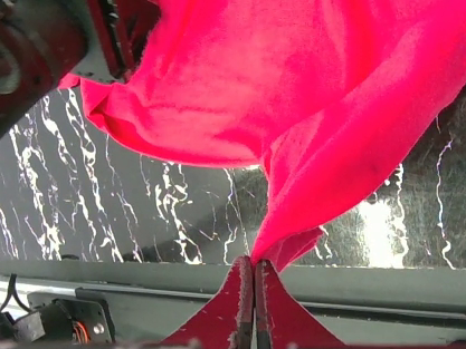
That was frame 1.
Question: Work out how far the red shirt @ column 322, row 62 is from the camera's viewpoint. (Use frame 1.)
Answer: 0.306 m.

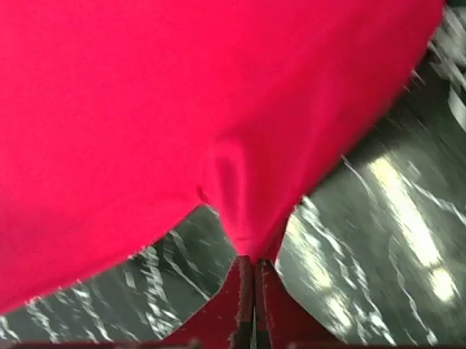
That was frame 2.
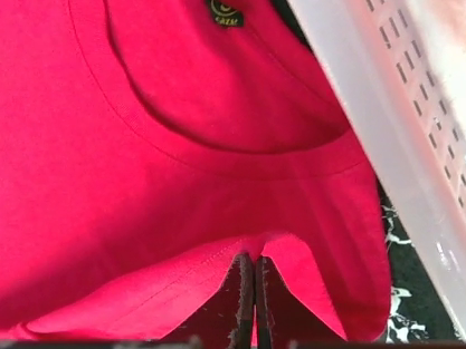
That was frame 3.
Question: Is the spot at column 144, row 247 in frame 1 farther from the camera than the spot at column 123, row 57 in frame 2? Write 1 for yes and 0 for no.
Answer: 1

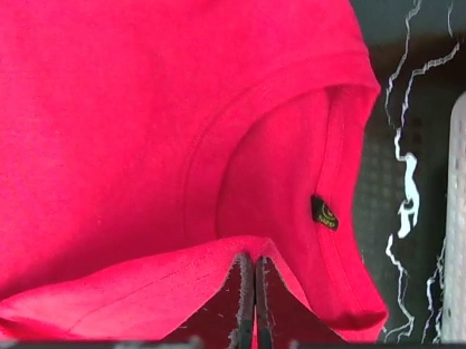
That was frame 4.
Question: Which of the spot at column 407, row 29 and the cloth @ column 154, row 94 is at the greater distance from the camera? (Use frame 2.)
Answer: The cloth @ column 154, row 94.

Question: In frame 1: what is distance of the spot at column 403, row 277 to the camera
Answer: 0.314 m.

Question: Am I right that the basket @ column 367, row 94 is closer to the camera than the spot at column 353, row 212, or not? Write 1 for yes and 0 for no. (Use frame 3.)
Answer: 1

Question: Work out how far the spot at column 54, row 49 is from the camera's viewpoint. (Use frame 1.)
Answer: 0.288 m.

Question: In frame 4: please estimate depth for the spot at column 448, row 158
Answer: 0.264 m.

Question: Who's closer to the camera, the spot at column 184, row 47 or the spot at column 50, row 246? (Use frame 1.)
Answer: The spot at column 184, row 47.

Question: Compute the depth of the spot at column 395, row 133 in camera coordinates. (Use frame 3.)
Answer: 0.104 m.

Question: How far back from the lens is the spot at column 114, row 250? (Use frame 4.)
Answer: 0.247 m.

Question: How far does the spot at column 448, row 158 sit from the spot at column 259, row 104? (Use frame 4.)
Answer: 0.125 m.

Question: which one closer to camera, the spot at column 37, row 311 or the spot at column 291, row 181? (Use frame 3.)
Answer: The spot at column 291, row 181.

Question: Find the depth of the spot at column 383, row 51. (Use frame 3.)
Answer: 0.103 m.

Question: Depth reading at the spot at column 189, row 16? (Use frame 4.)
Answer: 0.232 m.

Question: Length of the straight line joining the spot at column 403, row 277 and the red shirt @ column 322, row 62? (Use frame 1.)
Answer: 0.167 m.

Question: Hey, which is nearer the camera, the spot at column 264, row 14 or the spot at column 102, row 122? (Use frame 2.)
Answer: The spot at column 264, row 14.

